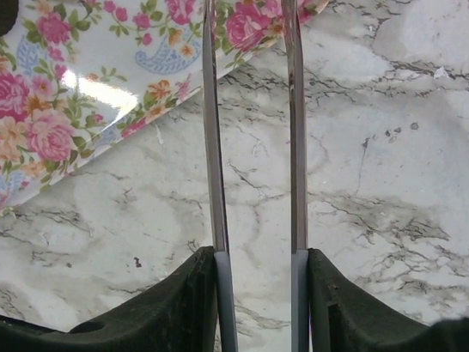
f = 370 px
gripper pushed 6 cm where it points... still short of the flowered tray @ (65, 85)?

Yes.

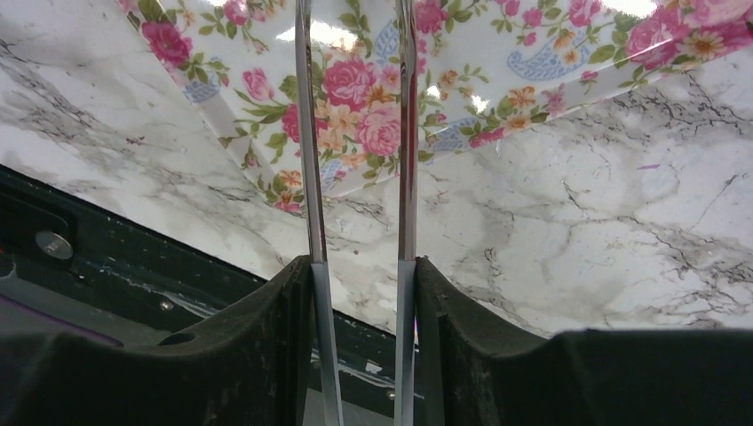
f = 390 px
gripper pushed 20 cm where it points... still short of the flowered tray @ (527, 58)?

No.

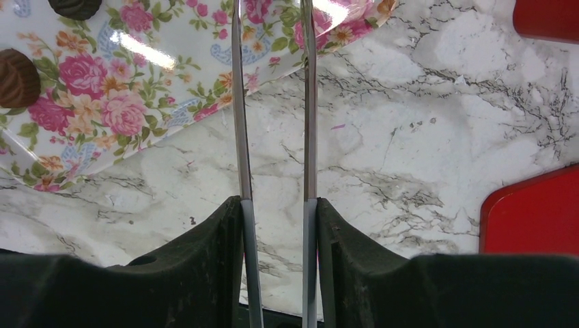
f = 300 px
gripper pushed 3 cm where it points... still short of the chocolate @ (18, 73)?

Yes.

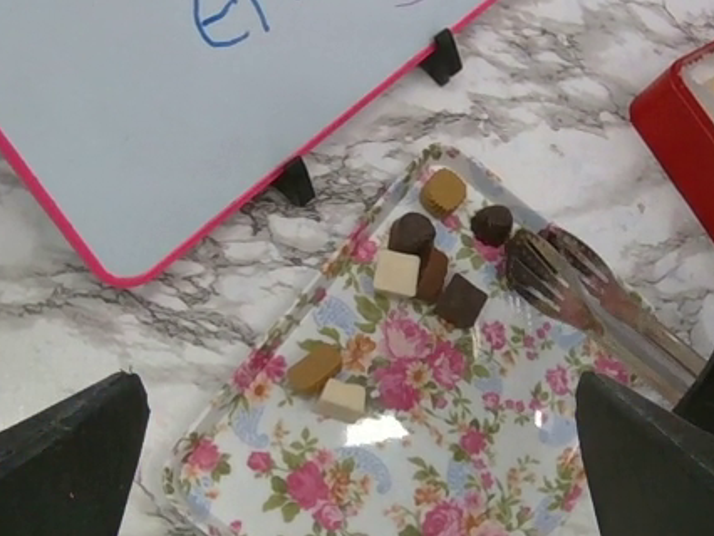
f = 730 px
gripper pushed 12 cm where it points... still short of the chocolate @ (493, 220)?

Yes.

